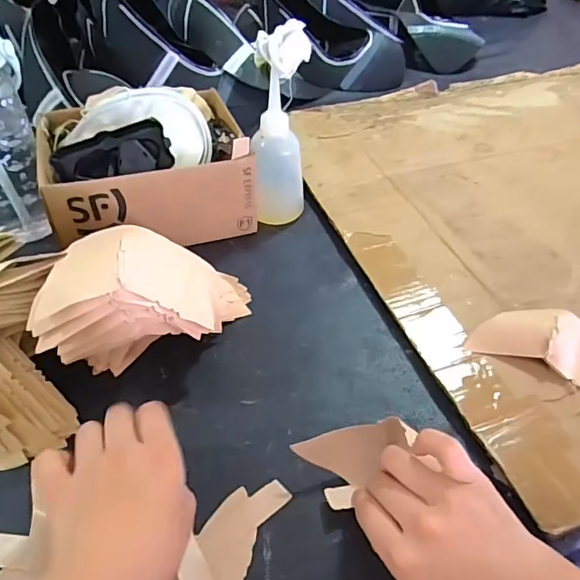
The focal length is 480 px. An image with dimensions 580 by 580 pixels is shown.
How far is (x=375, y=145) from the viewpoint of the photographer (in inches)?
26.21

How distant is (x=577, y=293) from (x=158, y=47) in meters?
0.603

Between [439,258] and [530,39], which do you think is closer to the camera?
[439,258]

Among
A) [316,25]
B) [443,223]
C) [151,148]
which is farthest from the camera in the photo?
[316,25]

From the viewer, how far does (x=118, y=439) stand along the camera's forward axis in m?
0.301

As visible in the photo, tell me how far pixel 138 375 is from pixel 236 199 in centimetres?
20.7

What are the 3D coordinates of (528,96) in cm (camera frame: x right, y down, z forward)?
(38.0, -30.8, 77.2)

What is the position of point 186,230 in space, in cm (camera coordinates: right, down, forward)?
(-11.0, -6.3, 51.4)

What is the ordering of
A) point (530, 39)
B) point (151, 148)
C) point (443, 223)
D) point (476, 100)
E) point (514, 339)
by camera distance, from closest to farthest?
1. point (514, 339)
2. point (151, 148)
3. point (443, 223)
4. point (476, 100)
5. point (530, 39)

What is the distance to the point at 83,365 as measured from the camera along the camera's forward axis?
0.414 meters

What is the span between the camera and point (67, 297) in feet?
1.119

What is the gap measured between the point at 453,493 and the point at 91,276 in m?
0.272

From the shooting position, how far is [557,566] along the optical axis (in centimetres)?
26.3

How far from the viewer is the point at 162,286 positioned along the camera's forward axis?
14.37 inches

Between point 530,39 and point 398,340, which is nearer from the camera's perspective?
point 398,340

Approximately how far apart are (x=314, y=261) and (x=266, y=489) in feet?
0.810

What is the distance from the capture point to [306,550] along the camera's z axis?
32.6 centimetres

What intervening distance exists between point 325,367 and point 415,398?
0.266ft

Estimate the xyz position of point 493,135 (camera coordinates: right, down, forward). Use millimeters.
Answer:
(289, -220, 690)

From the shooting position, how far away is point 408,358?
0.433 m

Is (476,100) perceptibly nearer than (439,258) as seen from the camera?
No

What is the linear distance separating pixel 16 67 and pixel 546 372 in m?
0.543

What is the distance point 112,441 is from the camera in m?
0.300
